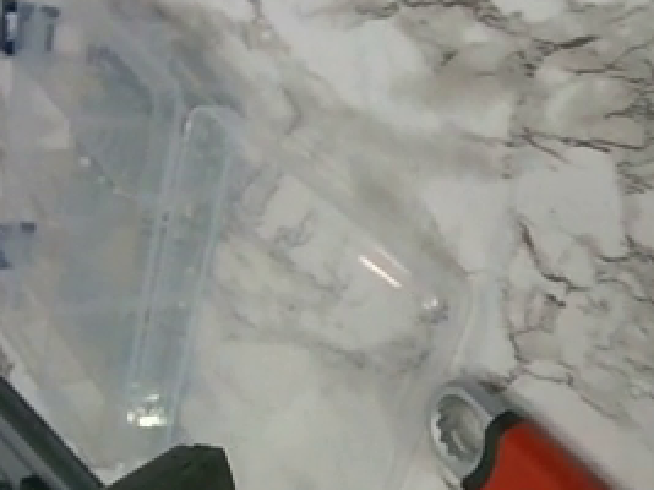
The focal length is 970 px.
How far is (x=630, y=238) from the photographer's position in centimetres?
25.6

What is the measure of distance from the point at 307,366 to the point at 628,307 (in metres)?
0.163

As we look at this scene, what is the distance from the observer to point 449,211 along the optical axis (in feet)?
1.030

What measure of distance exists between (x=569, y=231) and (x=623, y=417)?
5.6 cm

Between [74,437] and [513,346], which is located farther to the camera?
[74,437]

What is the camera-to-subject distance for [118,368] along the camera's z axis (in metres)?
0.509

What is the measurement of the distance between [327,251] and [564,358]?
0.119 m

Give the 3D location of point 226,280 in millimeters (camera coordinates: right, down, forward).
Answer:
(-42, 16, 432)

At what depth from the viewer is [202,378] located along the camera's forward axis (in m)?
0.460

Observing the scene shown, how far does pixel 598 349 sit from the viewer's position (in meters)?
0.268

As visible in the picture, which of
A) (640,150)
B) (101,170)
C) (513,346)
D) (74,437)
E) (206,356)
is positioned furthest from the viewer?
(74,437)

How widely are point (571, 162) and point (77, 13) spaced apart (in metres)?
0.285

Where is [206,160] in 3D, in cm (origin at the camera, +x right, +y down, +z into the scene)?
(-4.5, -3.2, 39.8)

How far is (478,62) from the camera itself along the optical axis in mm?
297

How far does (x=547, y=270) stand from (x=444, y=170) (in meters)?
0.053

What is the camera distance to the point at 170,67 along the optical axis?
1.412ft

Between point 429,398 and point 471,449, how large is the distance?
28 millimetres

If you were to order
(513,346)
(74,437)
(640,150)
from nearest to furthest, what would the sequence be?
1. (640,150)
2. (513,346)
3. (74,437)

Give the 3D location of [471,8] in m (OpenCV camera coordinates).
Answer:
(0.045, -0.072, 0.297)

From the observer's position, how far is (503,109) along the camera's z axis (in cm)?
29.0

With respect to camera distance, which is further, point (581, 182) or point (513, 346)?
point (513, 346)

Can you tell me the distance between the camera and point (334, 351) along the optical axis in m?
0.373

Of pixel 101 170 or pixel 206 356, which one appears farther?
pixel 101 170
